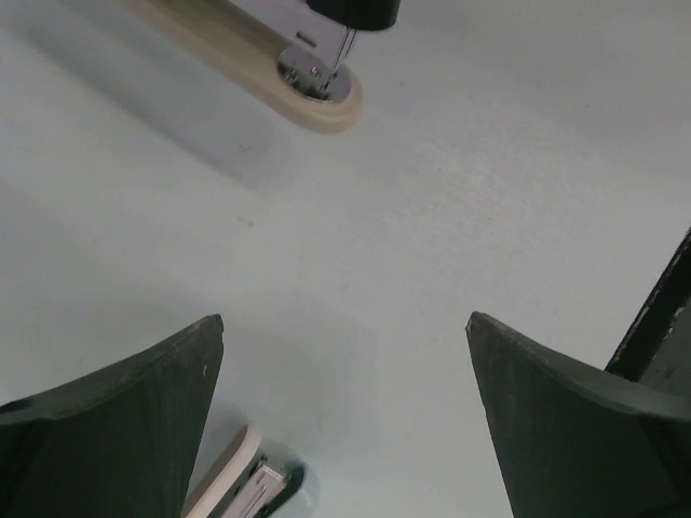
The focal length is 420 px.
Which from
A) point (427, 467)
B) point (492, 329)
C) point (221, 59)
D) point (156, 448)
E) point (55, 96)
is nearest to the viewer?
point (156, 448)

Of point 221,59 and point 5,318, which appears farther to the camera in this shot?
point 5,318

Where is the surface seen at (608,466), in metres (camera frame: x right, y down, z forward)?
(0.044, 0.035, 0.071)

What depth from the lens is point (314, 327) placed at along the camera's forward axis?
24.6 cm

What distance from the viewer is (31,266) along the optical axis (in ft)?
0.744

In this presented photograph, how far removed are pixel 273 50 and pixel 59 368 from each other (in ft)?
0.688

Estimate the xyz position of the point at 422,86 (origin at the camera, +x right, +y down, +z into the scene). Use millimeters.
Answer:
(42, -100, 240)

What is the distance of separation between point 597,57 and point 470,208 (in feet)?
0.390

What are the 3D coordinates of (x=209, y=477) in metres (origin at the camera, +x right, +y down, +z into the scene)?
(-0.077, 0.119, 0.232)

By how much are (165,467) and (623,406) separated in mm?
100

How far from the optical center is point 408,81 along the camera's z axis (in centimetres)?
23.9

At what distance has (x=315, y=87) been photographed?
0.144m

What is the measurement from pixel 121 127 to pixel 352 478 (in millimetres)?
242

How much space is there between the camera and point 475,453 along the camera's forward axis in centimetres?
26.3

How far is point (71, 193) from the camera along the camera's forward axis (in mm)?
226

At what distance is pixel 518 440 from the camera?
10.6cm

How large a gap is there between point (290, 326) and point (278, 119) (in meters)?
0.117

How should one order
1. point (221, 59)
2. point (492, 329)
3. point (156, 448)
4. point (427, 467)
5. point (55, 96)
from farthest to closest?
1. point (427, 467)
2. point (55, 96)
3. point (221, 59)
4. point (492, 329)
5. point (156, 448)

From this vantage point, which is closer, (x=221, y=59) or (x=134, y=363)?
(x=134, y=363)

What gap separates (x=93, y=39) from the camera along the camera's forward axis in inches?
8.64

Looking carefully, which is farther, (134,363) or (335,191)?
(335,191)

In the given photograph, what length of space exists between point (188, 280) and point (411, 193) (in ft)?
0.447

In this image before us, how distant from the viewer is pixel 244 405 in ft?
0.806
